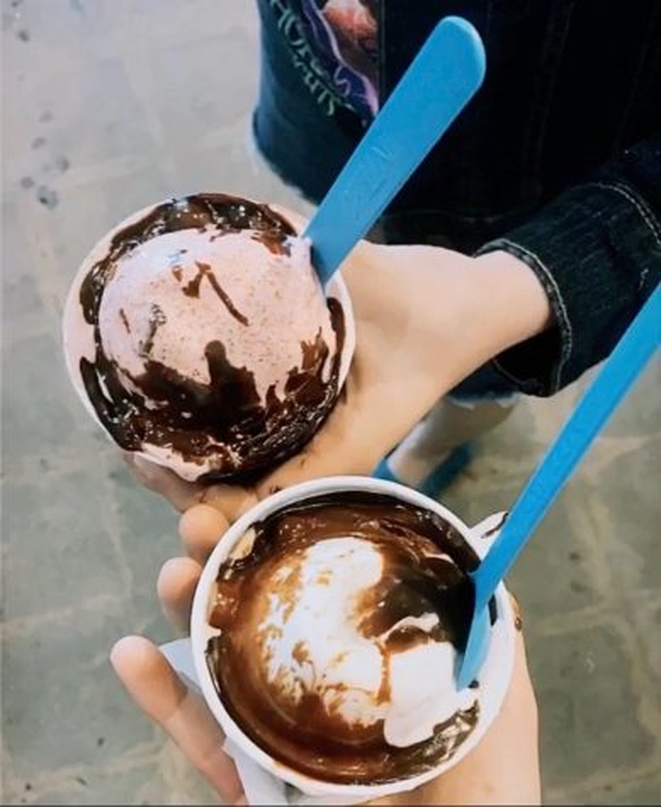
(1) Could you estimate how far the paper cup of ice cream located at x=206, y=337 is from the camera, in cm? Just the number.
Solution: 52.0
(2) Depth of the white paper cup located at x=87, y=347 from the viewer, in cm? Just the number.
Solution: 54.2
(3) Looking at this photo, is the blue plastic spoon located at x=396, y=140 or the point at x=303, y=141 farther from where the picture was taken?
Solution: point at x=303, y=141
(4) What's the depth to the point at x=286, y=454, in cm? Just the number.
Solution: 54.9
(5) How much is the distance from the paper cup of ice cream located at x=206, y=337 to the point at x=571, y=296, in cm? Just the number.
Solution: 13.5
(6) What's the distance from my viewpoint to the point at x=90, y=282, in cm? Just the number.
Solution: 54.6
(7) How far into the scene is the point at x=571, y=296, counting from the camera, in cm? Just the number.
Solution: 57.8
